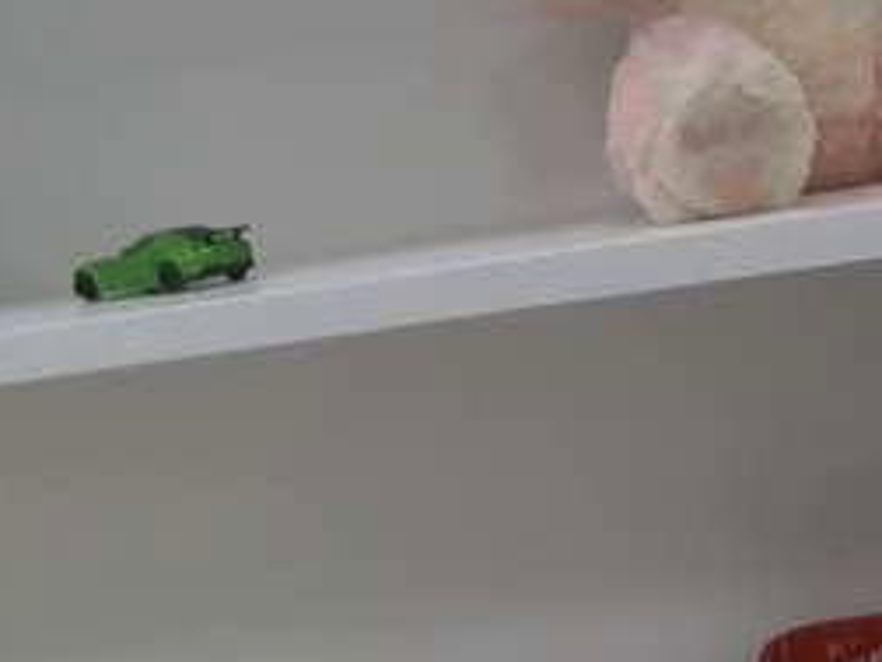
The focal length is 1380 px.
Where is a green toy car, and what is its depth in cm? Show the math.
Location: (162, 260)
Edges: (80, 272), (253, 250)
Apparent span = √((253 − 80)² + (272 − 250)²) = 174 px
True span ≈ 7.4 cm
Depth = focal length × true span ÷ apparent span = 1380 × 7.4 ÷ 174 = 58.7 cm
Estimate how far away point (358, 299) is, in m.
0.468
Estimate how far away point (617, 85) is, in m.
0.537
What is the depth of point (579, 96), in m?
0.687
